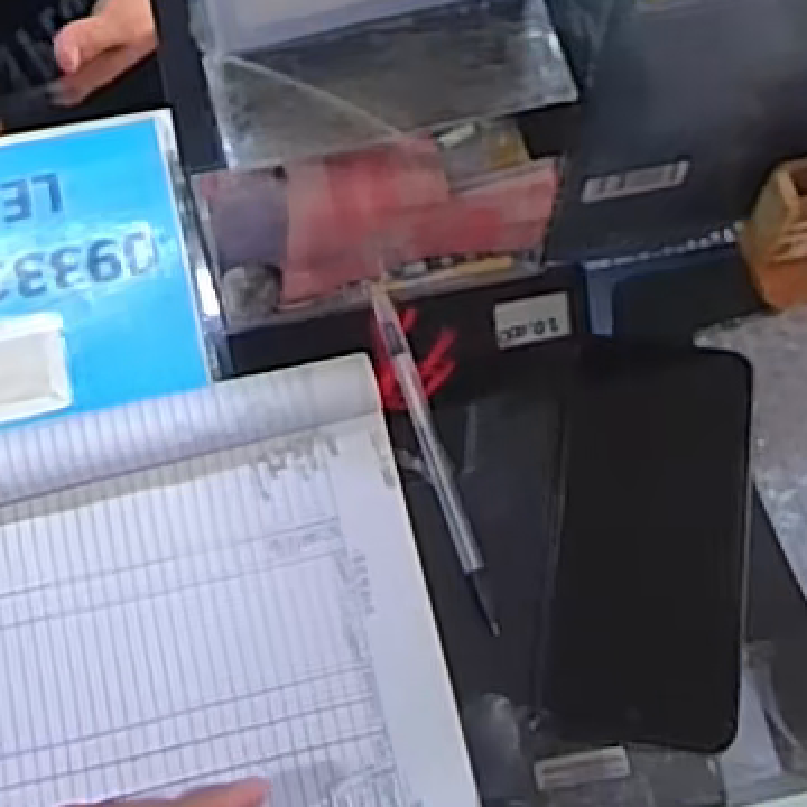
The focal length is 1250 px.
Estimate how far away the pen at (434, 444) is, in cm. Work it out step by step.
Opposite edges: (372, 282), (495, 635)
Physical size across the view ~ 16.0 cm
Size in the image = sqrt((495 - 372)**2 + (635 - 282)**2) = 374 px
Distance from the camera = focal length * physical size / size in the image = 1250 * 16.0 / 374 = 53.5 cm
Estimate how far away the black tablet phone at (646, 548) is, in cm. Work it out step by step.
Opposite edges: (661, 342), (635, 744)
Physical size across the view ~ 16.6 cm
Size in the image = sqrt((661 - 635)**2 + (744 - 342)**2) = 403 px
Distance from the camera = focal length * physical size / size in the image = 1250 * 16.6 / 403 = 51.5 cm
